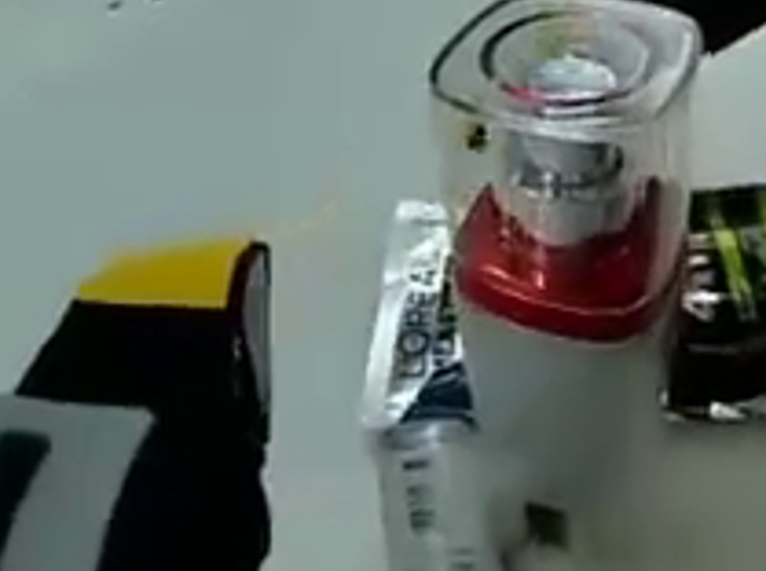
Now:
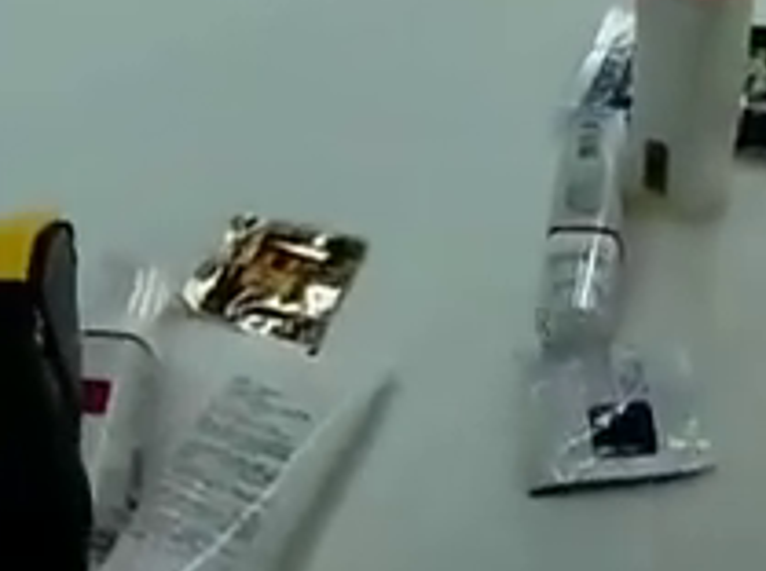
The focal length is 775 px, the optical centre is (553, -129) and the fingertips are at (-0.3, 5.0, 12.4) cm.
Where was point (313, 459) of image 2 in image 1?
out of view
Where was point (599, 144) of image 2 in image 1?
[440, 502]
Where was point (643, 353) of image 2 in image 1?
out of view
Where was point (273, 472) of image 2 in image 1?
out of view
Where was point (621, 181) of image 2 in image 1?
[498, 547]
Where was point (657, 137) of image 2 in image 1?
[544, 502]
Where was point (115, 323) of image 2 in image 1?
out of view
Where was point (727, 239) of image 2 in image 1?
out of view
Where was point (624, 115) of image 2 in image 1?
[468, 429]
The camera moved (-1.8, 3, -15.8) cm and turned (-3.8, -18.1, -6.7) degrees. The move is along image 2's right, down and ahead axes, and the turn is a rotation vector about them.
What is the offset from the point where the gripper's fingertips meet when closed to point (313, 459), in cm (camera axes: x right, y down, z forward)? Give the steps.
Match in image 1: out of view, so can't triangulate
Estimated depth ≈ 18.3 cm
Right of the camera ≈ -7.6 cm
Down from the camera ≈ 18.6 cm
From the fingertips = (right, down, depth) - fingertips = (-7.6, 18.6, 18.3) - (-0.3, 5.0, 12.4) = (-7.3, 13.6, 5.9) cm
If I closed now, would that point be between the fingertips? no
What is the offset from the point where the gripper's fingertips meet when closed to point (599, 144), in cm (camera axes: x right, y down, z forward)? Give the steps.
Match in image 1: (440, 502)
Lens distortion: too large to triangulate
Estimated depth ≈ 32.1 cm
Right of the camera ≈ 2.0 cm
Down from the camera ≈ 11.8 cm
From the fingertips = (right, down, depth) - fingertips = (2.0, 11.8, 32.1) - (-0.3, 5.0, 12.4) = (2.3, 6.8, 19.7) cm
If I closed now, would that point be between the fingertips? no
